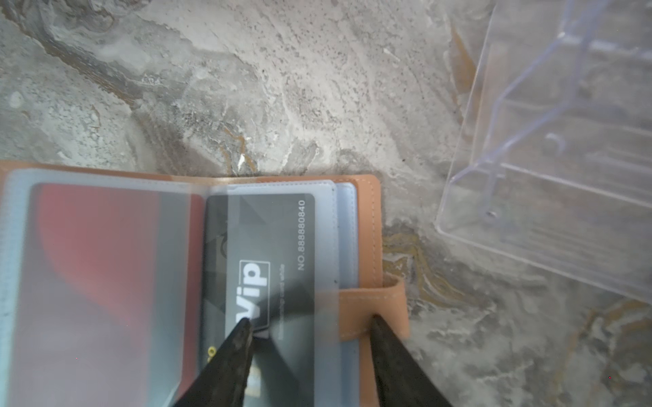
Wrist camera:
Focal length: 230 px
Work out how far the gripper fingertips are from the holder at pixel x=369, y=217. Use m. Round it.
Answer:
0.05
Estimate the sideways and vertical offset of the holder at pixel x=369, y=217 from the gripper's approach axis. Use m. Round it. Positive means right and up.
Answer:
[0.02, 0.04]
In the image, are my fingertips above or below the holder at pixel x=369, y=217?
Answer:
below
